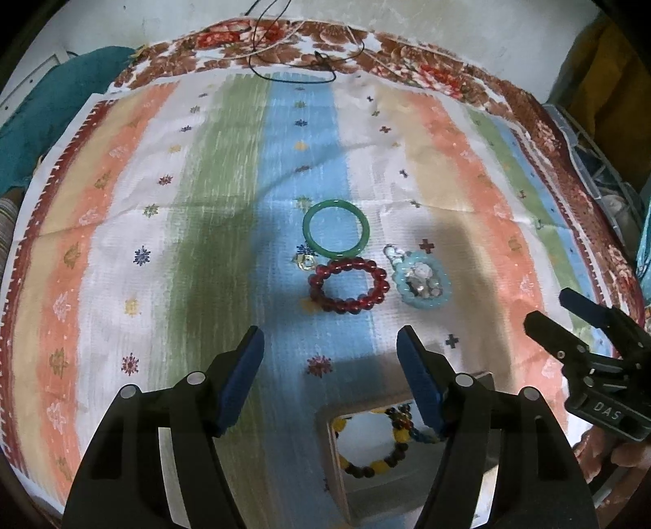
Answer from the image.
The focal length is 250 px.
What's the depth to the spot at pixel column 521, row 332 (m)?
0.264 meters
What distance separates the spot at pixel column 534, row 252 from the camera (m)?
0.338 meters
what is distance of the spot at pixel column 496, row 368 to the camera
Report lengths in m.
0.234 meters
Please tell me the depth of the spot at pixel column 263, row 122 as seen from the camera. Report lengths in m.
0.339 meters
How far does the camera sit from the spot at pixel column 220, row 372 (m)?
0.080 meters
